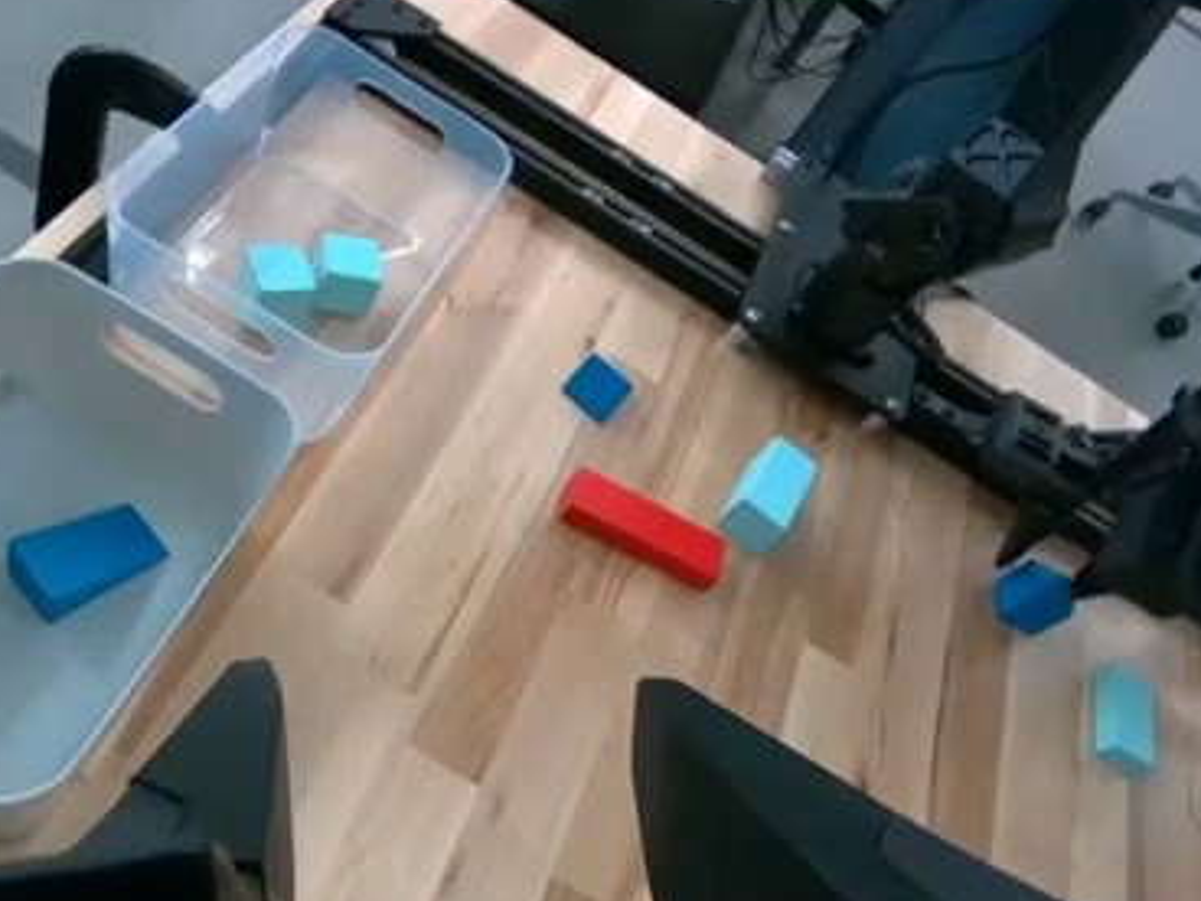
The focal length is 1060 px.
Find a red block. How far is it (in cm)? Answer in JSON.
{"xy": [615, 510], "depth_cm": 55.1}
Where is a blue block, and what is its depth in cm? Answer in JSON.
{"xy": [76, 556], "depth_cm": 42.7}
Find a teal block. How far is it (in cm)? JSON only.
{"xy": [1121, 696], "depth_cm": 62.2}
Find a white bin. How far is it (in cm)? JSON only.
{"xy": [4, 429], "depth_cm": 45.9}
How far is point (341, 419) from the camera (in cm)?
53.5
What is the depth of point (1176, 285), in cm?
270.1
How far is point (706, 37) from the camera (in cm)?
211.4
